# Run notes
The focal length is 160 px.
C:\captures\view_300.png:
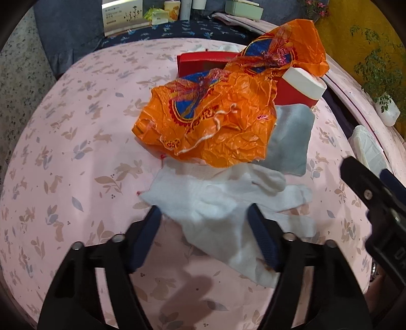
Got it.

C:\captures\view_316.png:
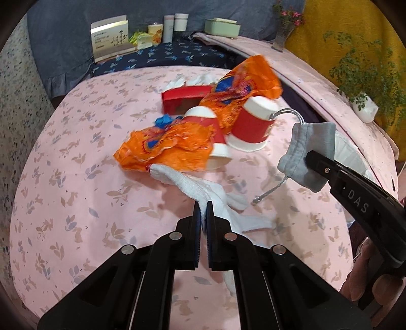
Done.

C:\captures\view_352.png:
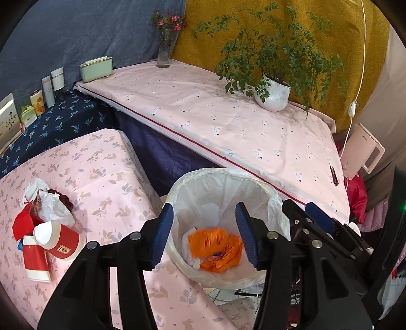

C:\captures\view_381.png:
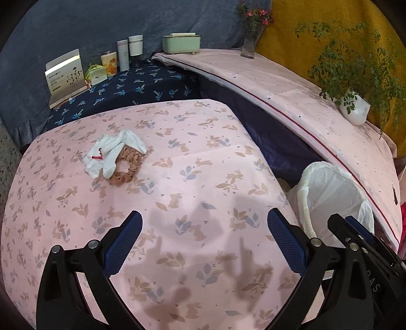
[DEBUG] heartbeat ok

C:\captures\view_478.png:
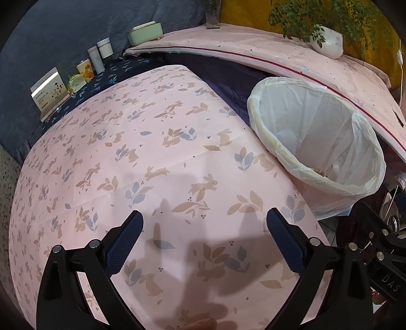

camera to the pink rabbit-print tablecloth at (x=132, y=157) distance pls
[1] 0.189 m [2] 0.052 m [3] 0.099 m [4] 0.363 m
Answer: 1
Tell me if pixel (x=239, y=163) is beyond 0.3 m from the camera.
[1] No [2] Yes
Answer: 1
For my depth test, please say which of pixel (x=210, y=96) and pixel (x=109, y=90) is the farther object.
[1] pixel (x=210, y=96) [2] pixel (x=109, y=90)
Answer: 2
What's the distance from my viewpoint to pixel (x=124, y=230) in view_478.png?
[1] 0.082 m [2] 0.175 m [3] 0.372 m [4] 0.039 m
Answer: 1
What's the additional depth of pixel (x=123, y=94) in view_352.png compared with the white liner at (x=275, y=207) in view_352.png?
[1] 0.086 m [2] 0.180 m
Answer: 2
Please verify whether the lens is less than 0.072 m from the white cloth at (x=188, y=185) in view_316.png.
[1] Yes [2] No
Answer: 2
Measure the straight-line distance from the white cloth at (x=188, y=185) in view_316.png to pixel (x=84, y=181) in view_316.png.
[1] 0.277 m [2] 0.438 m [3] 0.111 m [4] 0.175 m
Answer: 4
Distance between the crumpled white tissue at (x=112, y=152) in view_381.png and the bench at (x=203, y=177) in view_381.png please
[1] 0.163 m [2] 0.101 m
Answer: 1
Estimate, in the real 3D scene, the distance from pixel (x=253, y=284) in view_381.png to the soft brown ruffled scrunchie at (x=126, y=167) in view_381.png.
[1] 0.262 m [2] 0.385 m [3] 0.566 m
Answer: 1
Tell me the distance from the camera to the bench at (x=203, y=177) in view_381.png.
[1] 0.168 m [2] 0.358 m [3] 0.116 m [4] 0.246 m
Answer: 4
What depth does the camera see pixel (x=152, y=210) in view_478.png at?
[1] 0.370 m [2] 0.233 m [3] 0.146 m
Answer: 3
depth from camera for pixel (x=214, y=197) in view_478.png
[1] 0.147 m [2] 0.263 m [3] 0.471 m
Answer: 1
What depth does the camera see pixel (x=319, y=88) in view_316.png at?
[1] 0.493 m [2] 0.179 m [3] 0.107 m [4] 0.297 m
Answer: 1
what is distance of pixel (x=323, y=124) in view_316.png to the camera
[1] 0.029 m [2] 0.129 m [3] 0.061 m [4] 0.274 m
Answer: 2
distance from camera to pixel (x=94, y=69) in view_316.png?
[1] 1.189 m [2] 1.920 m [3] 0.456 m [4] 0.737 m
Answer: 3
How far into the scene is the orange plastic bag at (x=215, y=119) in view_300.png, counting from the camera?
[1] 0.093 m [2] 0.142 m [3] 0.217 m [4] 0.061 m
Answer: 1
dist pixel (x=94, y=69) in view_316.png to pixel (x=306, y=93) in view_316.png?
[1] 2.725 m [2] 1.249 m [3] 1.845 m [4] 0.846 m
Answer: 4
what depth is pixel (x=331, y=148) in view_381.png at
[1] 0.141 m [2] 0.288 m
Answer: 2
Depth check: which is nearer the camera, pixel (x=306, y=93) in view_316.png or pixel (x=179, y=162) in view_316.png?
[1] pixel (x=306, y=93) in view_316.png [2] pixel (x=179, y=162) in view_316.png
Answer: 2
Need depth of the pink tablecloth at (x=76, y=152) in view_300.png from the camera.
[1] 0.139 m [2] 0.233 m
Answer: 1
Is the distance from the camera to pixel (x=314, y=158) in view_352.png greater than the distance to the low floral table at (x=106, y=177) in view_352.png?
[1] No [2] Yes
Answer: 2
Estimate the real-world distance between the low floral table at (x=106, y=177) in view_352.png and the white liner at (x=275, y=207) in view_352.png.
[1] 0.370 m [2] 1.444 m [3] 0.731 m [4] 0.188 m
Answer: 1
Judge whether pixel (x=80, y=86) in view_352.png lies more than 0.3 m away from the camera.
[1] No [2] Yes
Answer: 2
